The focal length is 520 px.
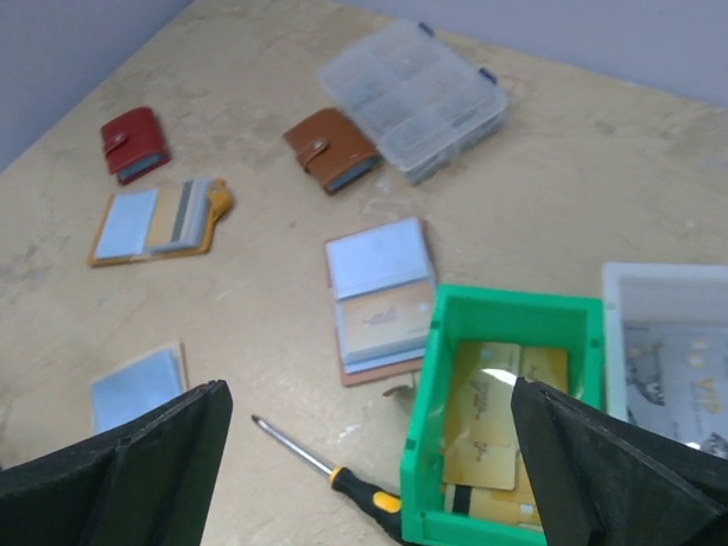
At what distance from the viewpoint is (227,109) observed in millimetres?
697

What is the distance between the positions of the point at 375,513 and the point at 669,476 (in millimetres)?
349

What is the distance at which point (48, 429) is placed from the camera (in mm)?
525

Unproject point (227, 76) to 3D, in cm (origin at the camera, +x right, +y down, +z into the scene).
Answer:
(-19.2, -27.7, 73.4)

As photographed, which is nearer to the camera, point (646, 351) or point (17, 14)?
point (646, 351)

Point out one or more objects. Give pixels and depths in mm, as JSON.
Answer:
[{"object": "white bin", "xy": [696, 277], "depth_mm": 350}]

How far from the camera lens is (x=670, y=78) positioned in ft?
1.685

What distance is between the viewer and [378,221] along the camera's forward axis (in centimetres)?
54.3

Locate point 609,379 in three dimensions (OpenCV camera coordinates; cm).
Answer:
(16.2, 7.0, 33.3)

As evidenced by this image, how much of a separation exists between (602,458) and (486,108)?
497 millimetres

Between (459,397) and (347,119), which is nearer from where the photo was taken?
(459,397)

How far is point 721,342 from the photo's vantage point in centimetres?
38.6

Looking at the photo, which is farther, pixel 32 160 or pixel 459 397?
pixel 32 160

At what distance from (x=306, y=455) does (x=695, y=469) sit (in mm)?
396

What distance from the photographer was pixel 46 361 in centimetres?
56.8

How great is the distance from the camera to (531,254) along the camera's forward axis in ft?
1.570

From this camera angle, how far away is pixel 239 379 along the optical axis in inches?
19.45

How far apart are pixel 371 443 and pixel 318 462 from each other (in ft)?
0.151
